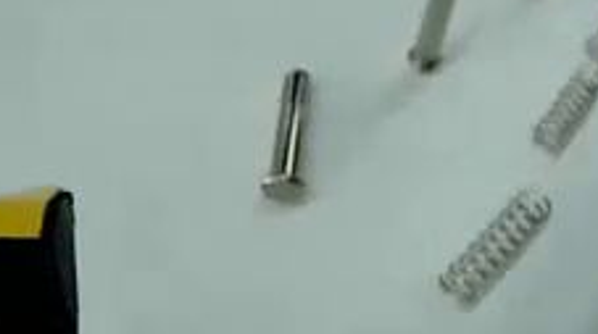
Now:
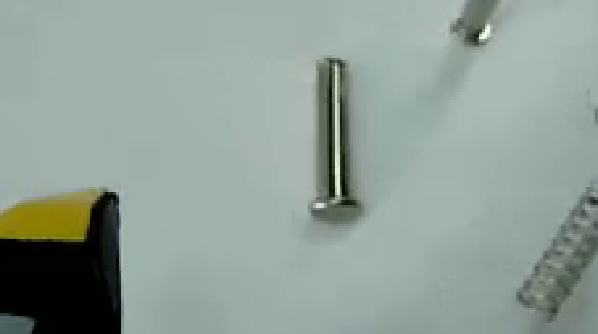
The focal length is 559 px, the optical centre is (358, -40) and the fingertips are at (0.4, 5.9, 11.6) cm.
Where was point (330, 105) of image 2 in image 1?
[292, 108]
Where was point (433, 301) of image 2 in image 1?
[363, 279]
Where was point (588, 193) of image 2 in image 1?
[517, 200]
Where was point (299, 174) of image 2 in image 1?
[257, 163]
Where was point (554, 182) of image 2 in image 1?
[485, 191]
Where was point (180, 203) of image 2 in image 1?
[146, 190]
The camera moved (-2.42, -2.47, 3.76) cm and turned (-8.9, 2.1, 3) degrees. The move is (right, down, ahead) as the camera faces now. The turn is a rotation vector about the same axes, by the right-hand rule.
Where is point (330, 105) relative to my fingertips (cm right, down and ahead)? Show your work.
Match in image 1: (292, 108)
Lens distortion: small
Corrected for the turn = (292, 108) rotated by (8.9, -2.1, -3) degrees = (279, 22)
Parallax in y = 22 - 105 = -83 px
Pixels from centre = 22 - (-40) = 62 px
Depth = (focal length · move down - pixels from centre · move ahead) / parallax = (559 · (-2.47) - 62 · 3.76) / (-83) = (-1380.73 - 233.12) / (-83) = -1613.85 / (-83) = 19.4 cm
Right of the camera ≈ -1.0 cm
Down from the camera ≈ 5.2 cm
Offset = (right, down, depth) - fingertips = (-1.0, 5.2, 19.4) - (0.4, 5.9, 11.6) = (-1.4, -0.7, 7.8) cm
Between the fingers? no
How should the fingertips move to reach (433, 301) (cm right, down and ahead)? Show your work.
Match in image 1: (363, 279)
Lens distortion: too large to triangulate
Depth by eye ≈ 15.6 cm
Right of the camera ≈ 2.4 cm
Down from the camera ≈ 11.1 cm
Offset = (right, down, depth) - fingertips = (2.4, 11.1, 15.6) - (0.4, 5.9, 11.6) = (2.0, 5.2, 4.0) cm
Between the fingers? no
